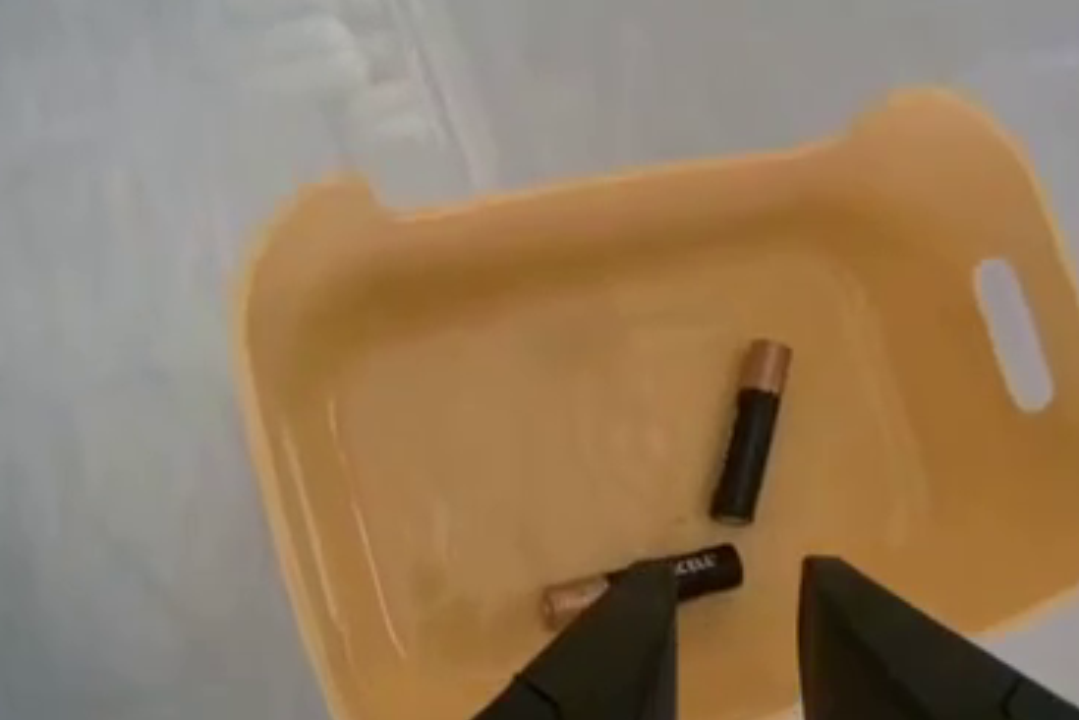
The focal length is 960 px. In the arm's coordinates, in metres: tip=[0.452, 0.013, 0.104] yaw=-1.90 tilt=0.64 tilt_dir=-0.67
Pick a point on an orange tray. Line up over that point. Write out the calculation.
Orange tray: pixel (490, 346)
Going straight down, the gripper lands at: (580, 650)
Error right in the image ≈ -0.023 m
Error up in the image ≈ 0.064 m
Image right, in the arm's axes = (cos(yaw), sin(yaw)) = (cos(-1.90), sin(-1.90)) = (-0.323, -0.946)
Image up, in the arm's axes = (-sin(yaw), cos(yaw)) = (0.946, -0.323)
Move = error right × image right + error up × image up = -0.023 × (-0.323, -0.946) + 0.064 × (0.946, -0.323) = (0.068, 0.001) m
Goal = tip + move = (0.452, 0.013) + (0.068, 0.001) = (0.520, 0.014) m
Length of the move = √(0.068² + 0.001²) = 0.068 m
Lined up to begin with (within 0.02 m)? 0.068 ≥ 0.02, so no
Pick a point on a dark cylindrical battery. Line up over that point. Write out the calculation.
Dark cylindrical battery: pixel (765, 361)
Going straight down, the gripper lands at: (580, 650)
Error right in the image ≈ 0.039 m
Error up in the image ≈ 0.065 m
Image right, in the arm's axes = (cos(yaw), sin(yaw)) = (cos(-1.90), sin(-1.90)) = (-0.323, -0.946)
Image up, in the arm's axes = (-sin(yaw), cos(yaw)) = (0.946, -0.323)
Move = error right × image right + error up × image up = 0.039 × (-0.323, -0.946) + 0.065 × (0.946, -0.323) = (0.049, -0.058) m
Goal = tip + move = (0.452, 0.013) + (0.049, -0.058) = (0.501, -0.045) m
Length of the move = √(0.049² + (-0.058)²) = 0.076 m
Lined up to begin with (within 0.02 m)? 0.076 ≥ 0.02, so no
